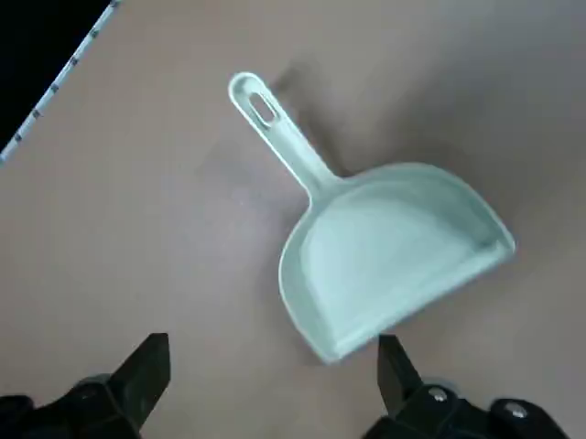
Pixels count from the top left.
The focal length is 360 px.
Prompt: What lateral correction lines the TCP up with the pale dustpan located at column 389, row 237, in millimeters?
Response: For the pale dustpan located at column 389, row 237: 107 mm right.

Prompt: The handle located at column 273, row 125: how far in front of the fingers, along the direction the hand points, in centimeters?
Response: Still 19.3 cm.

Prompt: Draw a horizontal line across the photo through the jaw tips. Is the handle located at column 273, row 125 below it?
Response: No.

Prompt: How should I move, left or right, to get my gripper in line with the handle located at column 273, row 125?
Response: Left!

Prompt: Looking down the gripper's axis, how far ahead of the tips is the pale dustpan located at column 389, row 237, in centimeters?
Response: Roughly 23.4 cm ahead of the tips.

